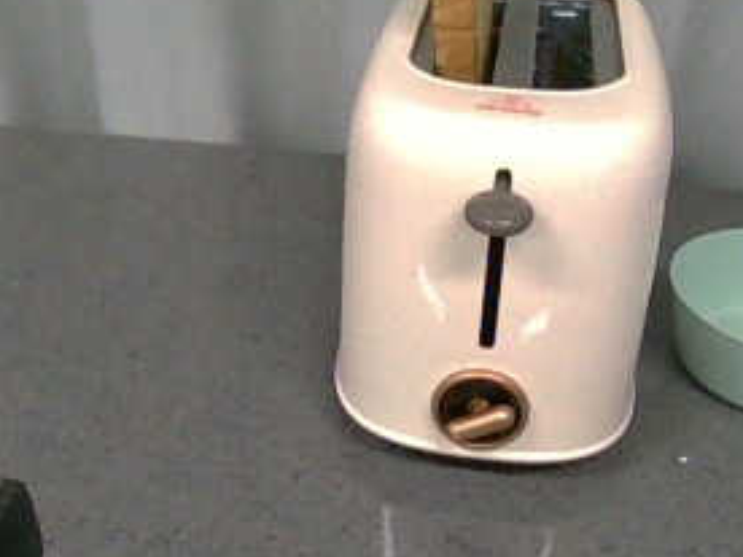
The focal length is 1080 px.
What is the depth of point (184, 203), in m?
0.689
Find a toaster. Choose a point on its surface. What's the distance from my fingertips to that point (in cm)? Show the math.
Where the fingertips would meet: pixel (456, 527), depth ≈ 10.2 cm
Toaster: pixel (504, 197), depth ≈ 37.0 cm
Ahead = object depth − fingertip depth = 37.0 − 10.2 = 26.8 cm
Right of the fingertips ≈ 4.0 cm
Down from the fingertips ≈ -5.7 cm
Total distance = √(ahead² + right² + down²) = √(26.8² + 4.0² + (-5.7)²) = 27.7 cm
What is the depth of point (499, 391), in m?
0.422
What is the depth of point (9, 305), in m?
0.577
